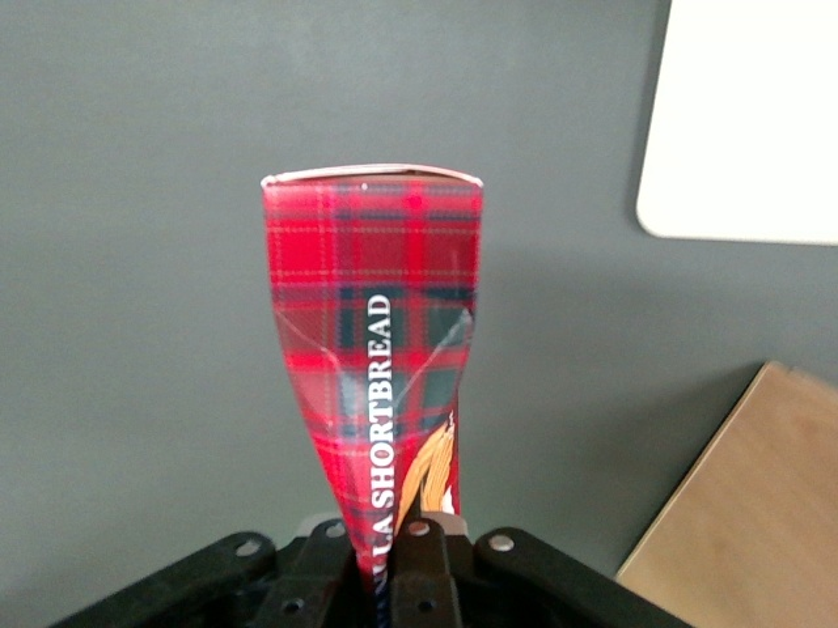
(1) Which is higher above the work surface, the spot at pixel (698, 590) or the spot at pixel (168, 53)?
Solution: the spot at pixel (698, 590)
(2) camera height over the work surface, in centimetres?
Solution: roughly 53.4 centimeters
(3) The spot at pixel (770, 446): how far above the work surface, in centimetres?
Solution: roughly 8.4 centimeters
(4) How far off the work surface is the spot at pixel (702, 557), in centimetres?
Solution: roughly 10.4 centimeters
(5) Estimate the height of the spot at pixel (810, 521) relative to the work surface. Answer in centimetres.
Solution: roughly 16.6 centimeters
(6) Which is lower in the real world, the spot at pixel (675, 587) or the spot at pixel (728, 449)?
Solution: the spot at pixel (728, 449)
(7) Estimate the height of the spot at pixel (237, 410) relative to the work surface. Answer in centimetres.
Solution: roughly 0.0 centimeters
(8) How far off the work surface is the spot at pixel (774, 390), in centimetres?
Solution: roughly 4.0 centimeters
